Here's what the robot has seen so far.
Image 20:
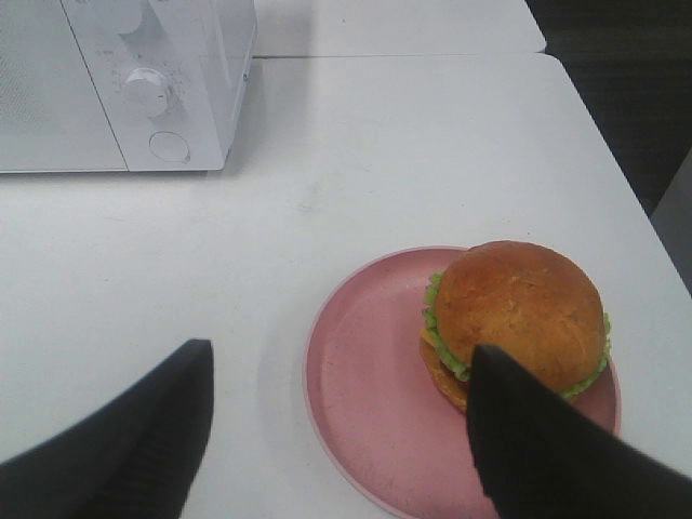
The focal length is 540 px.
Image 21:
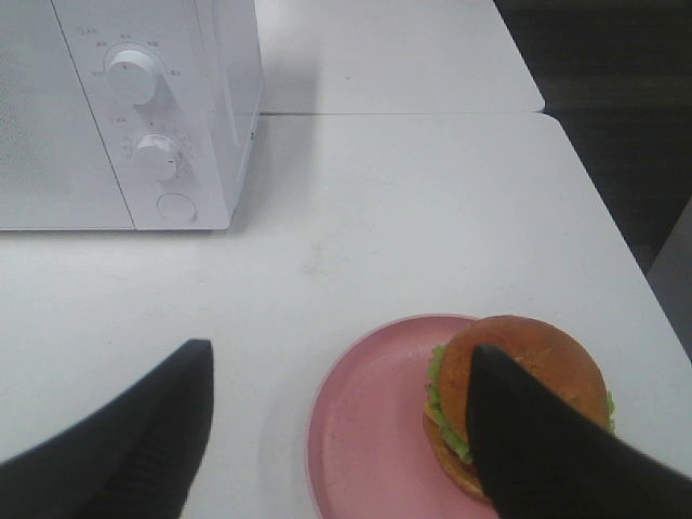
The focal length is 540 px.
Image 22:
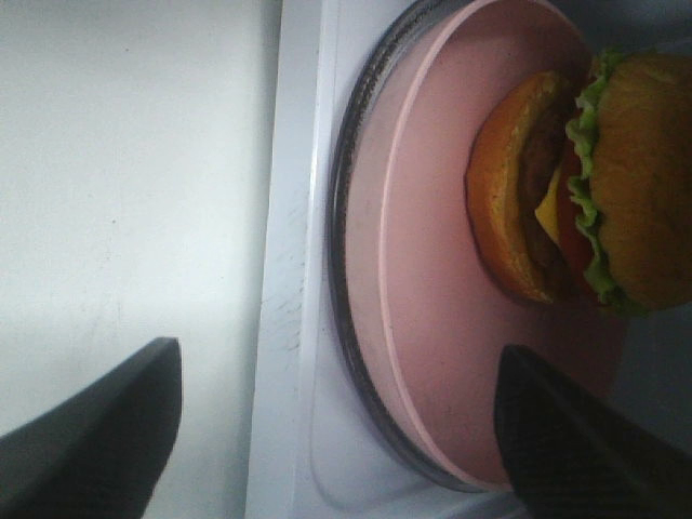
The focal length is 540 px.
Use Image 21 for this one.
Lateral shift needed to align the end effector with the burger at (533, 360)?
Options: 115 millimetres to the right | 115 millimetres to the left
115 millimetres to the right
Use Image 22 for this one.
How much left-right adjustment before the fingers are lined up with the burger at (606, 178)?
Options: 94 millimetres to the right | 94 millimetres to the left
94 millimetres to the right
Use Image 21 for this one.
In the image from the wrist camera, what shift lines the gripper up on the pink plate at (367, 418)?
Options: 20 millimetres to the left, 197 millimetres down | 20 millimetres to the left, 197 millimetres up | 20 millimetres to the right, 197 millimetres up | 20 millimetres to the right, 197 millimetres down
20 millimetres to the right, 197 millimetres down
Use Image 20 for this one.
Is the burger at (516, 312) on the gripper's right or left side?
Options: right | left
right
